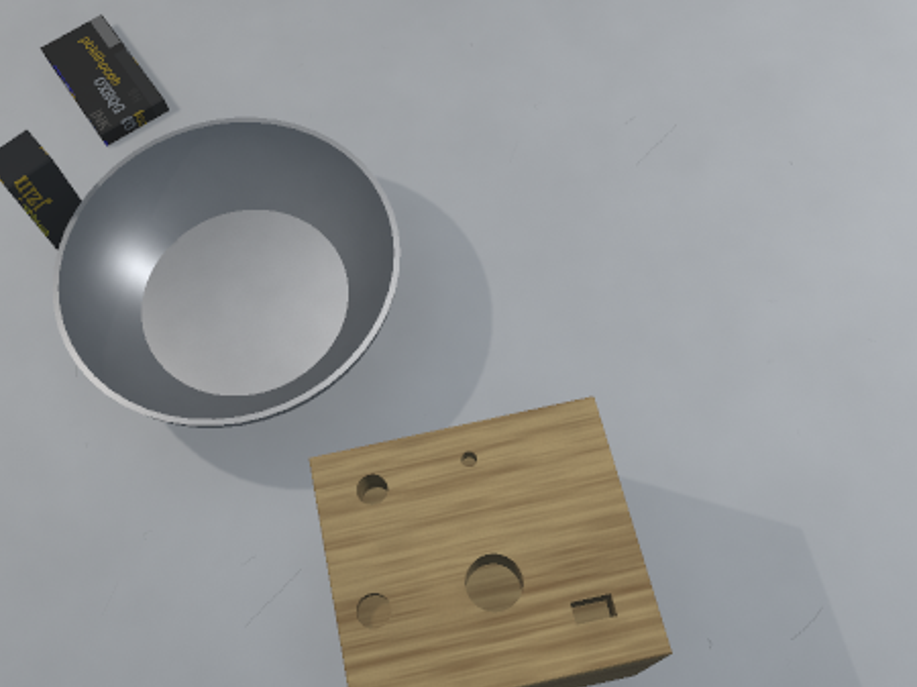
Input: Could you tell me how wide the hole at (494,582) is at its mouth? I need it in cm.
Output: 1.9
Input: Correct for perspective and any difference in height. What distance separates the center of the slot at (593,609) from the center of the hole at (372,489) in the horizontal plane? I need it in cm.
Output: 8.3
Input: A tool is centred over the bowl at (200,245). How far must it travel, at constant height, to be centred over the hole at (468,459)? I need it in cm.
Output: 14.5
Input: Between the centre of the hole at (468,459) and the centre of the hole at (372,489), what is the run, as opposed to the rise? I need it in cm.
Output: 3.5
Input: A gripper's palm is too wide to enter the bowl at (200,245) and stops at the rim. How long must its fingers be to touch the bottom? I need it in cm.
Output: 3.5
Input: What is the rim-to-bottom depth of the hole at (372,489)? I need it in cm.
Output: 1.6
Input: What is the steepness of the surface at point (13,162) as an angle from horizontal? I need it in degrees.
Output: 0
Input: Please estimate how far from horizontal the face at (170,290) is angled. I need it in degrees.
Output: 0
